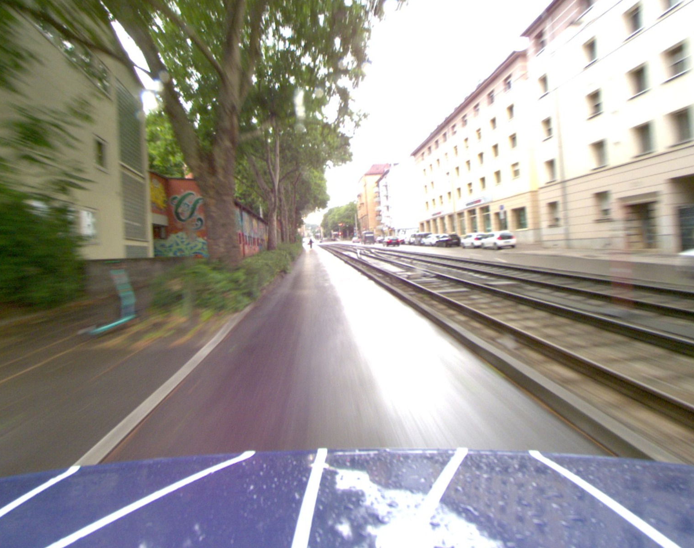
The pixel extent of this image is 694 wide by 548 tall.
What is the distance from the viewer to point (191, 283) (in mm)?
8948

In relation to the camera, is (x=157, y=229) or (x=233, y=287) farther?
(x=157, y=229)

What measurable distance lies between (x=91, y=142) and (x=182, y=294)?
30.2ft

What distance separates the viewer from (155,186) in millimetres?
22170

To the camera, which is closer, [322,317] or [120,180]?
[322,317]

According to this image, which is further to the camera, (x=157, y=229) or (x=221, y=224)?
(x=157, y=229)

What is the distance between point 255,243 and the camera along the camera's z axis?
44274 millimetres

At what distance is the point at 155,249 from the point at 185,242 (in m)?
1.80

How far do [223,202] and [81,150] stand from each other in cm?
667

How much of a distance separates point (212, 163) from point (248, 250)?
29267mm

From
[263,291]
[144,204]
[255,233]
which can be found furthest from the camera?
[255,233]

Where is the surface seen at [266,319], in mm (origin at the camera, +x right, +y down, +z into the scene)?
(-1721, 986, 8894)

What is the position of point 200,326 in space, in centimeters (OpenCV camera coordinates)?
(-268, 96, 751)

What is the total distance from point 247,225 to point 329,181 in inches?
1586

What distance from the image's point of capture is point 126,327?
7003 millimetres

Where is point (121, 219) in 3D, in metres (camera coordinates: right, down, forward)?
(-9.25, -2.20, 16.41)

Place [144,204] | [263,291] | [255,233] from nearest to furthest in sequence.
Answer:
1. [263,291]
2. [144,204]
3. [255,233]

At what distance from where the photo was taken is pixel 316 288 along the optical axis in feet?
47.0

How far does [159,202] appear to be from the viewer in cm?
2270

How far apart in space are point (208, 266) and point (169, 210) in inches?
629

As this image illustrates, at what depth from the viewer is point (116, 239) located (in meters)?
15.8

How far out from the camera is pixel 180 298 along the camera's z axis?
27.0 ft

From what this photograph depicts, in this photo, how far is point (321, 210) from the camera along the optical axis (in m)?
76.5
